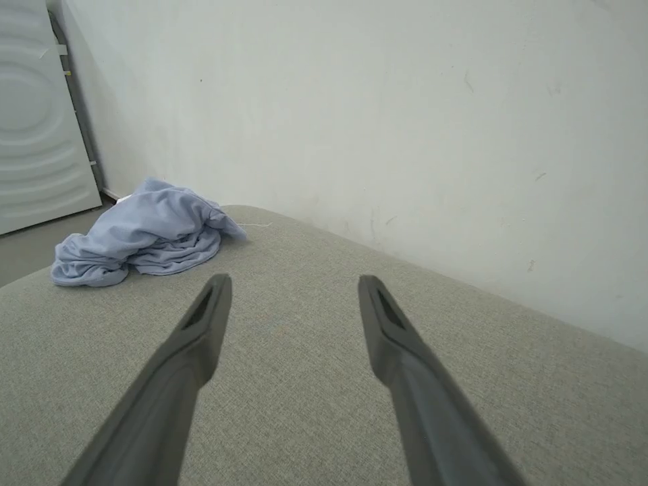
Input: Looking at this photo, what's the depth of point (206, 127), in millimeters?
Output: Depth: 856 mm.
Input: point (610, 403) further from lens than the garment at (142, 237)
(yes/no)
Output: No.
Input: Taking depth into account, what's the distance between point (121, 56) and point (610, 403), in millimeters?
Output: That's roughly 1356 mm.
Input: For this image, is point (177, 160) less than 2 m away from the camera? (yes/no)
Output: Yes.
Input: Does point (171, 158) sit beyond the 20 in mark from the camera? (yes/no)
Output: Yes.
